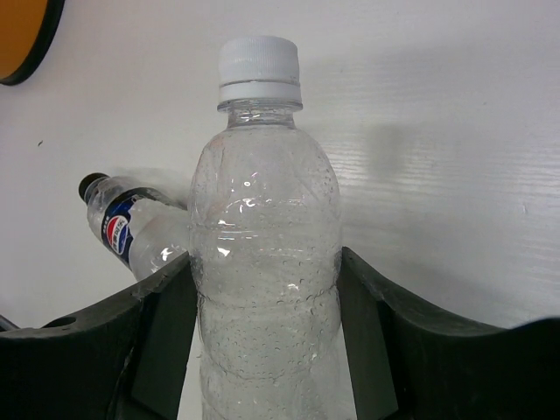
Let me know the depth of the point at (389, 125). roughly 0.194 m
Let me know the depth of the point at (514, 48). roughly 0.165 m
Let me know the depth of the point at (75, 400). roughly 0.062 m
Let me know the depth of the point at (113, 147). roughly 0.327 m
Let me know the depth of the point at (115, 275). roughly 0.318 m
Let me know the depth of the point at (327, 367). roughly 0.136 m
